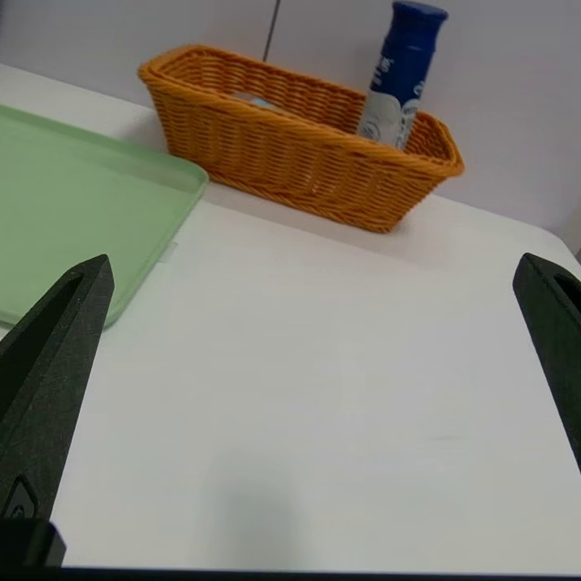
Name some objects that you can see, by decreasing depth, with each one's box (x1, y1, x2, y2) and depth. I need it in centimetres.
- blue and white can: [357, 0, 448, 149]; 46.0 cm
- orange wicker basket: [139, 45, 464, 232]; 43.4 cm

